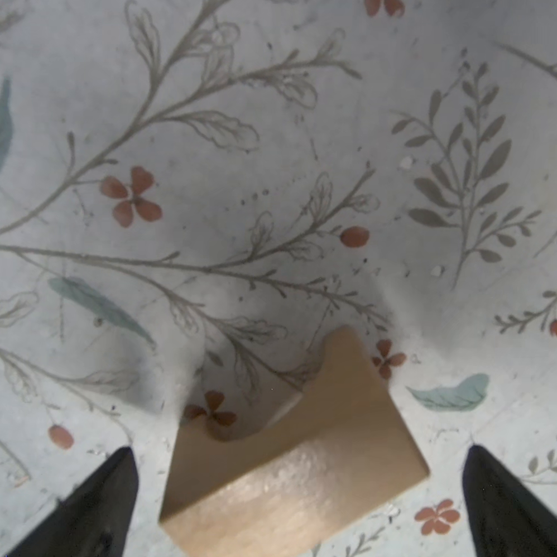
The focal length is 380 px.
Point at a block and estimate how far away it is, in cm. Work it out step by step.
Position in the image: (285, 476)
Edges: (168, 535), (392, 398)
Size in pixels = sqrt((392 - 168)^2 + (535 - 398)^2) = 263 px
Actual size ≈ 5.9 cm
Distance from the camera = focal length * actual size / size in pixels = 380 * 5.9 / 263 = 8.5 cm
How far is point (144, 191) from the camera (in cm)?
9.3
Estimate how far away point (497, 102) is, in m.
0.099
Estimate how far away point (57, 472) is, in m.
0.111
